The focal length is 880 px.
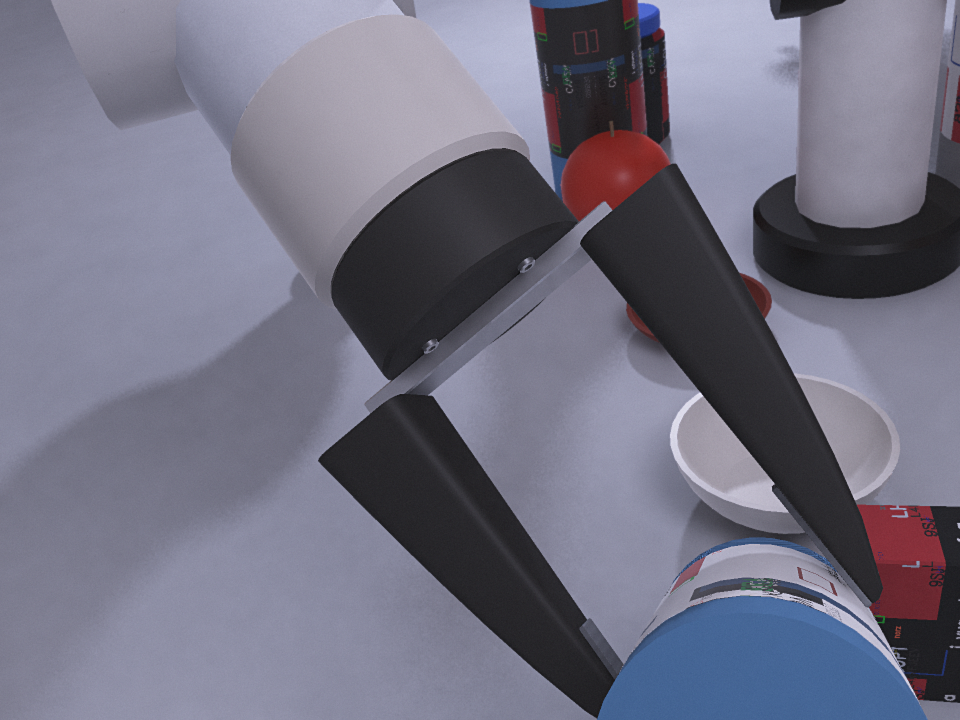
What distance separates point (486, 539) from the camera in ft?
0.752

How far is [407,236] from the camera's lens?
0.714 ft

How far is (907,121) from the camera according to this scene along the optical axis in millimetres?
481

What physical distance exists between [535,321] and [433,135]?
1.128 ft

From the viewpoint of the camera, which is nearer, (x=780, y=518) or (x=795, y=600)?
(x=795, y=600)

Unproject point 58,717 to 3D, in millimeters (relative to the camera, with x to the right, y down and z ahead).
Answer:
(-175, 148, 367)

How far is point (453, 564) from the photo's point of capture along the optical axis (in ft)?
0.760

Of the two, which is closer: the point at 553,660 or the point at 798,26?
the point at 553,660

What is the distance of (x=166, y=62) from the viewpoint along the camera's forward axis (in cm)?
25.7

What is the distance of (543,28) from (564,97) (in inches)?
1.96

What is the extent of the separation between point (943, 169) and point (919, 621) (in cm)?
41.5

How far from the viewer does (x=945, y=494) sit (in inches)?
15.11

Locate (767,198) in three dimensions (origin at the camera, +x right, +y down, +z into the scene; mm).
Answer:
(185, -104, 569)

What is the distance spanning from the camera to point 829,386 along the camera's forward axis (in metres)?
0.406

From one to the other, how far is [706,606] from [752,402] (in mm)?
64

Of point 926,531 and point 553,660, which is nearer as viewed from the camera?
point 553,660

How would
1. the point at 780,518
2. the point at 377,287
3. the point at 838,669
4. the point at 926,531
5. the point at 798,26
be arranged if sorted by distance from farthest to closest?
1. the point at 798,26
2. the point at 780,518
3. the point at 926,531
4. the point at 377,287
5. the point at 838,669

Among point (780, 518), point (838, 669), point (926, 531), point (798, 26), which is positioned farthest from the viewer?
point (798, 26)

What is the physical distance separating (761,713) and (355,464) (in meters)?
0.124

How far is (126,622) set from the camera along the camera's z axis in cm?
40.5

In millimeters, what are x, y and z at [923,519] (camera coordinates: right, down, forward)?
(143, 52, 286)

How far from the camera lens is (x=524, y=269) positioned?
232 millimetres

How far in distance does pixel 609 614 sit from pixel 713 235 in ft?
0.651
